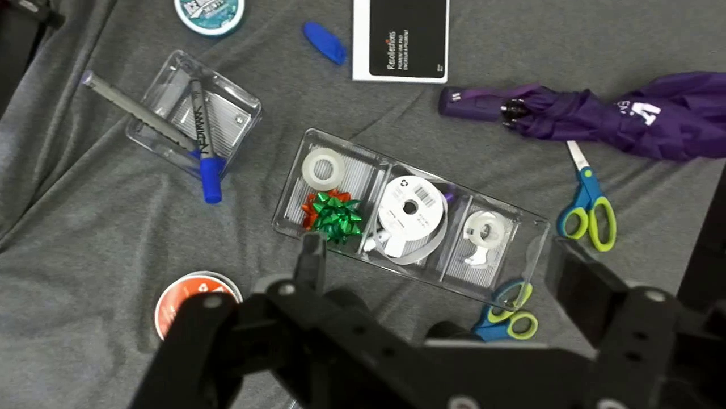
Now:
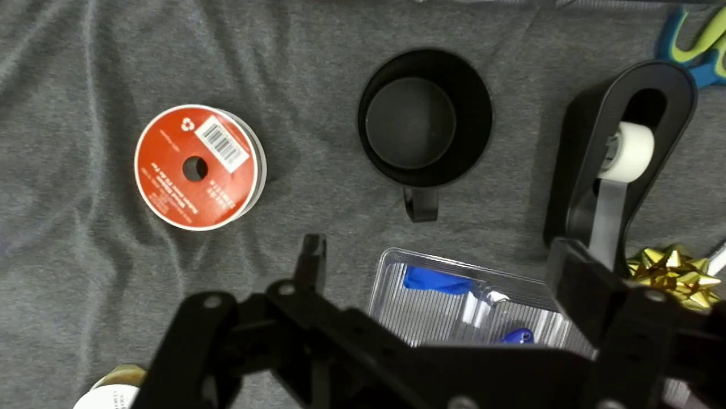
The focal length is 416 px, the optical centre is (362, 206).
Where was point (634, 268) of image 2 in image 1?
out of view
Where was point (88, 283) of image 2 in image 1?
[86, 367]
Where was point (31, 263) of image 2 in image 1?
[47, 344]
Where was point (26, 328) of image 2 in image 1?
[21, 390]
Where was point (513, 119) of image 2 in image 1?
[398, 325]
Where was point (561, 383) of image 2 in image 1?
on the gripper
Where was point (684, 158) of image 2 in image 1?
hidden
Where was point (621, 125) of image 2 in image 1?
hidden
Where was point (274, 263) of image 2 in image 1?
hidden
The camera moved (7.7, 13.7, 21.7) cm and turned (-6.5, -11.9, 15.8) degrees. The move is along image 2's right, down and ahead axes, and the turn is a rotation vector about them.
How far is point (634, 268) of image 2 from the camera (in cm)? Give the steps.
Match in image 1: out of view, so can't triangulate
Depth by eye ≈ 35.6 cm
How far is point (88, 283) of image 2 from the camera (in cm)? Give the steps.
Match in image 1: (86, 367)
Lens distortion: small
With the camera's turn undone = (86, 367) rotated by (6.5, 11.9, -15.8) degrees = (243, 351)
Shift in x = 243 − 88 = 155 px
Pixels from centre = 243 − 362 = -119 px
Depth = (focal length × move right − pixels from centre × move ahead) / shift = (416 × 7.7 − (-119) × 21.7) / 155 = (3203.2 − (-2582.3)) / 155 = 5785.5 / 155 = 37.3 cm
